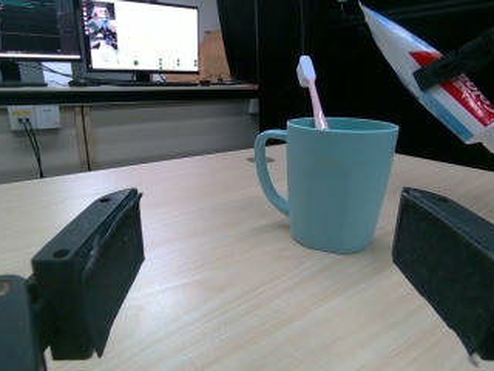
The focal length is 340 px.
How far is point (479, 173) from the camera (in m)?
0.512
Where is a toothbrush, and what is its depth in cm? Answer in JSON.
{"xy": [306, 73], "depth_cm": 32.4}
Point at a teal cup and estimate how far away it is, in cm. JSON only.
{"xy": [340, 158], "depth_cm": 24.0}
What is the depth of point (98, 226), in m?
0.075
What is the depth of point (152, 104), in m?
1.497
